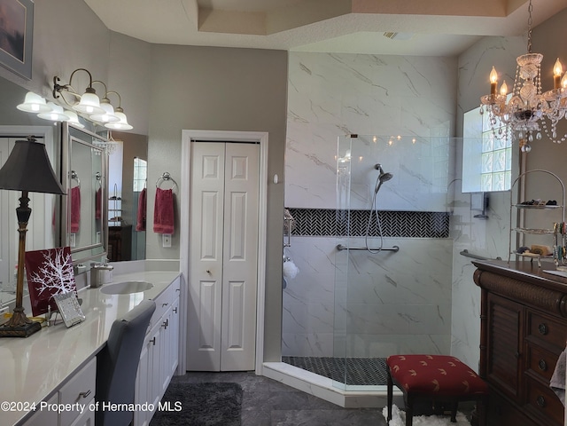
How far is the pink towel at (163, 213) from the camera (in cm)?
294.1
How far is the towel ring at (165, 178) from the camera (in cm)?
300.2
